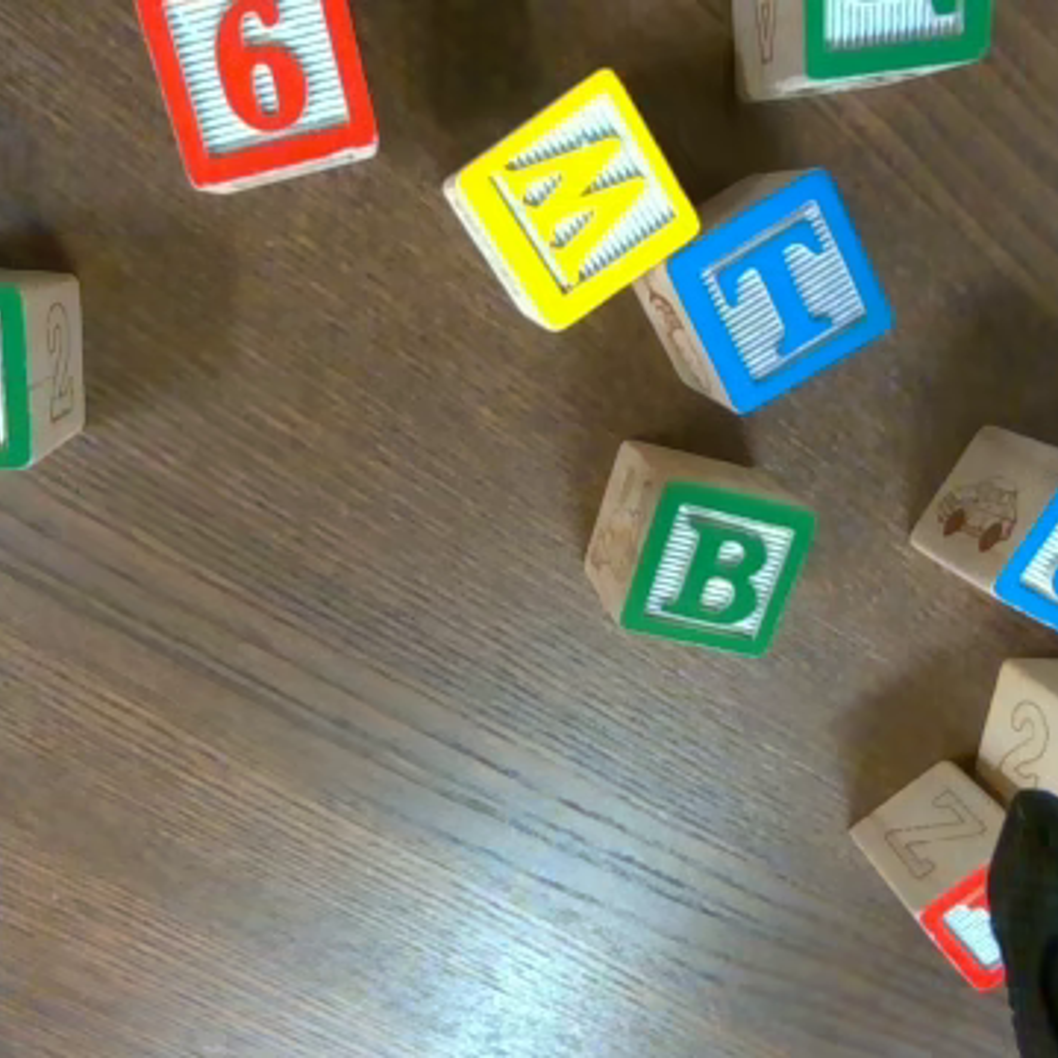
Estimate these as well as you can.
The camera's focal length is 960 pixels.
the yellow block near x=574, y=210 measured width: 3.1 cm
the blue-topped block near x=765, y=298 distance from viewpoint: 15.9 cm
